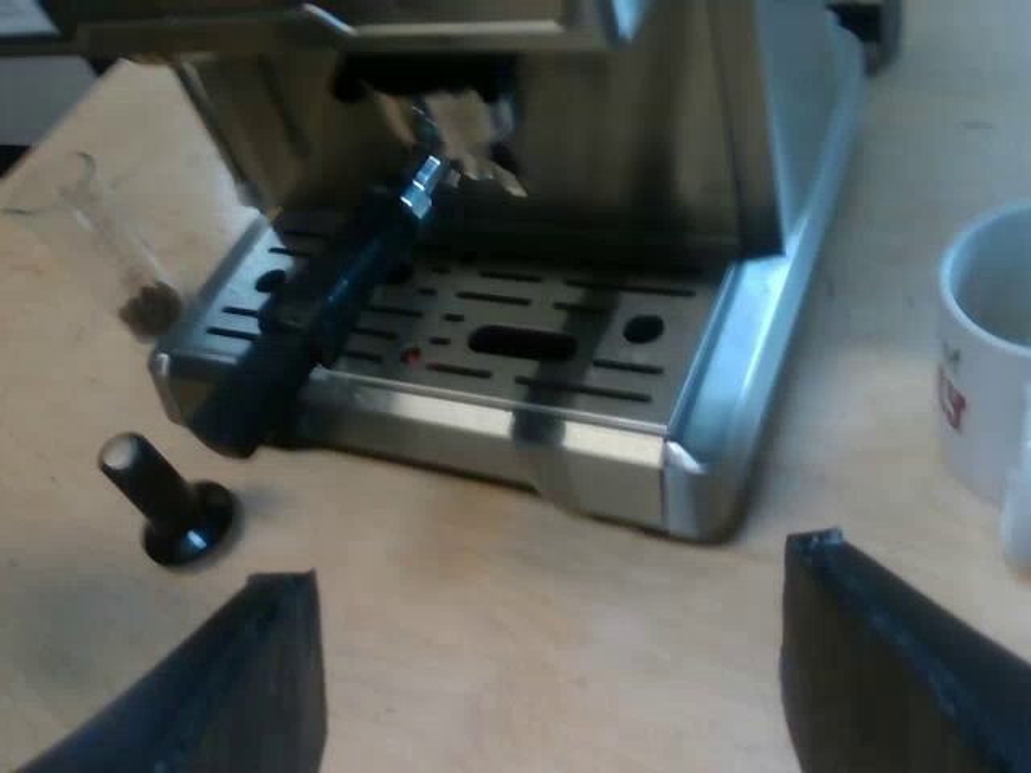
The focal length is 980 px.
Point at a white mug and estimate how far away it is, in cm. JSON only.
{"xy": [986, 363], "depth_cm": 35.8}
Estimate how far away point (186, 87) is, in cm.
50.9
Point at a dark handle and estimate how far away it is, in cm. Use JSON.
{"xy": [322, 316], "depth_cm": 35.1}
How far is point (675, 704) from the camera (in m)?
0.395
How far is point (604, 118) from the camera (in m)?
0.441
